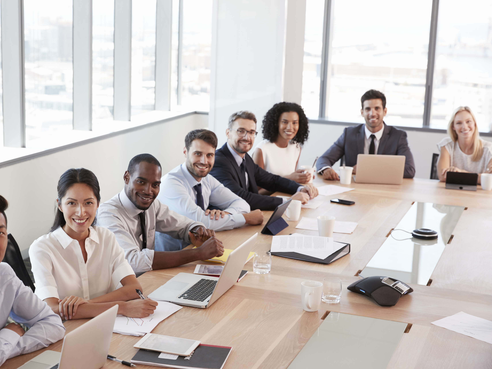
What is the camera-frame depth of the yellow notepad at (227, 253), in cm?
244.9
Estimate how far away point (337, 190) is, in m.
4.000
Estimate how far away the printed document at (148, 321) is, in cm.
180.9
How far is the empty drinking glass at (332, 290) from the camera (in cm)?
200.2
